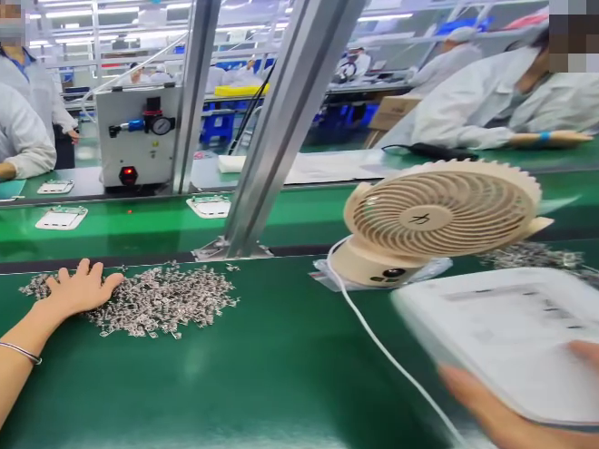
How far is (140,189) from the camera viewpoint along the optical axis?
28.64 inches

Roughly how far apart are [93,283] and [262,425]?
0.824 ft

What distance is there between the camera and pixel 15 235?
85.3 cm

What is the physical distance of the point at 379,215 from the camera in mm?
475

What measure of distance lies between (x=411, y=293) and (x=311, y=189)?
0.630 meters

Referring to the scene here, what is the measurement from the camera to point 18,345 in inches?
6.90

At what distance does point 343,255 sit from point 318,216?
1.436 feet

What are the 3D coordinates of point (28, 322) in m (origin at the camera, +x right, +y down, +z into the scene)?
(-0.230, 0.122, 0.199)

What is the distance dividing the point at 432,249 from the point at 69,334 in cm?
44.0

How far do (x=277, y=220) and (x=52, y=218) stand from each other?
0.580m

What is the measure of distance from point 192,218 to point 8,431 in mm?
726

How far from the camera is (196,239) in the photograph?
86.6 centimetres

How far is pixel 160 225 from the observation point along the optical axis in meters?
0.799

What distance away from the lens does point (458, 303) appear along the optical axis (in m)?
0.329

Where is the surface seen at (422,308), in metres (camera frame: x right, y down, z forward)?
(0.087, 0.091, 0.322)

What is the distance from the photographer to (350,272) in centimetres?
51.4

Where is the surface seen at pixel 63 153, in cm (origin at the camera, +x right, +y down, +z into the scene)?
(-183.7, -98.3, 224.6)

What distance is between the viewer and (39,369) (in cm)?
20.3
